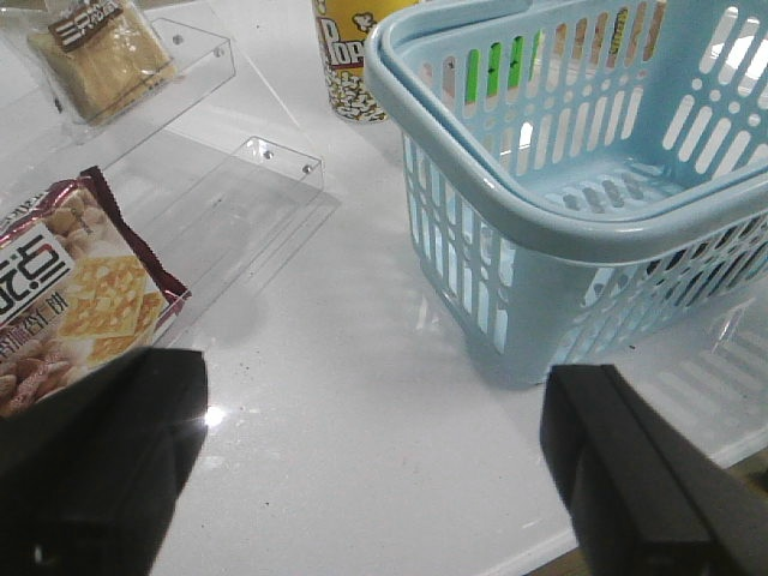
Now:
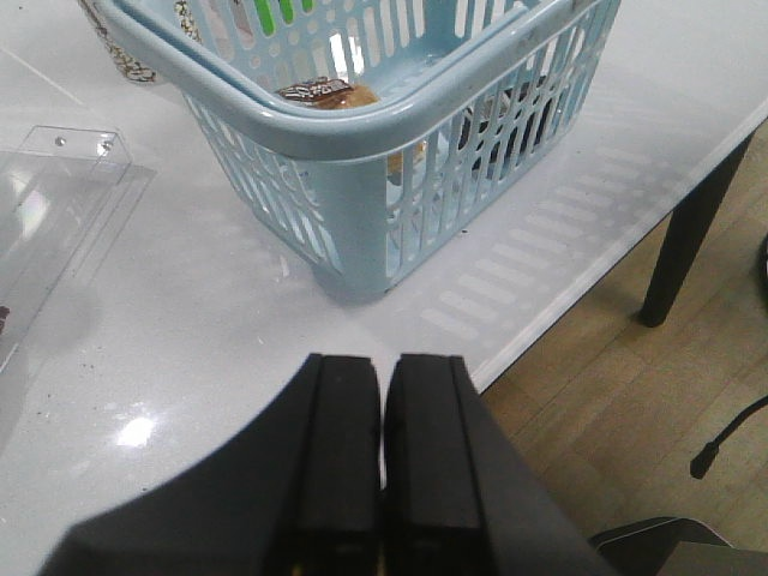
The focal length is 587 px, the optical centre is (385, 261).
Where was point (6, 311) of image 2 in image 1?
[189, 293]
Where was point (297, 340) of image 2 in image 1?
[438, 404]
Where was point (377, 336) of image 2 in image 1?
[519, 428]
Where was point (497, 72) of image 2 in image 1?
[746, 213]
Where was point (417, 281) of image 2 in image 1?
hidden
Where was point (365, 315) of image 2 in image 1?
[510, 401]
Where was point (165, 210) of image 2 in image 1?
[342, 241]
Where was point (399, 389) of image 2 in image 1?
on the gripper
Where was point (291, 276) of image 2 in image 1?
[443, 338]
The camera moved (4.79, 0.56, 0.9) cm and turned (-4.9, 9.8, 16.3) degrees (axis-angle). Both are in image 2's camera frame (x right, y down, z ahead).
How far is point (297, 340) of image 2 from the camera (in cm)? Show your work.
Match in image 1: (438, 404)
Lens distortion: small
With the camera's turn undone = (438, 404) rotated by (4.9, -9.8, -16.3) degrees = (369, 346)
Parallax in x = 369 − 297 = 72 px
Pixels from centre = 369 − 385 = -16 px
Depth = (focal length × move right − pixels from centre × move ahead) / parallax = (587 × 4.79 − (-16) × 0.9) / 72 = (2811.73 − (-14.4)) / 72 = 2826.13 / 72 = 39.3 cm
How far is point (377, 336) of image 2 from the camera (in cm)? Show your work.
Match in image 1: (519, 428)
Lens distortion: small
With the camera's turn undone = (519, 428) rotated by (4.9, -9.8, -16.3) degrees = (448, 343)
Parallax in x = 448 − 377 = 71 px
Pixels from centre = 448 − 385 = 63 px
Depth = (focal length × move right − pixels from centre × move ahead) / parallax = (587 × 4.79 − 63 × 0.9) / 71 = (2811.73 − 56.7) / 71 = 2755.03 / 71 = 38.8 cm
